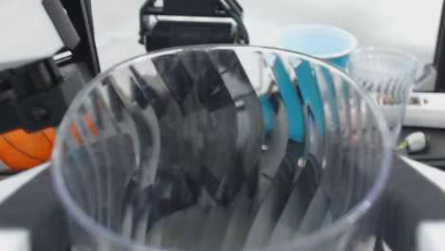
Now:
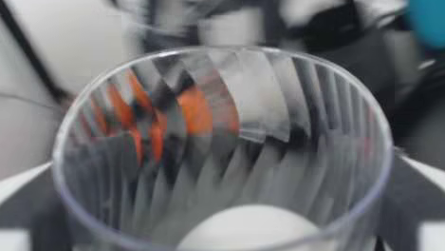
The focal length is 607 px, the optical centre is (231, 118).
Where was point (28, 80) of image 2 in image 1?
out of view
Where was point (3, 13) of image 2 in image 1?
out of view
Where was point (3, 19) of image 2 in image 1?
out of view
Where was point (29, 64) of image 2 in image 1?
out of view
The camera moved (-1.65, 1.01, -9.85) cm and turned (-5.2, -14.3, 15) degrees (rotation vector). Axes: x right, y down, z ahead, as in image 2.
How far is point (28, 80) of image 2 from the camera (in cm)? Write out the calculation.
In image 1: out of view, so can't triangulate
Depth by eye ≈ 87.4 cm
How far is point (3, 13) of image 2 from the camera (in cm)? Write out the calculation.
In image 1: out of view, so can't triangulate
Depth by eye ≈ 83.8 cm
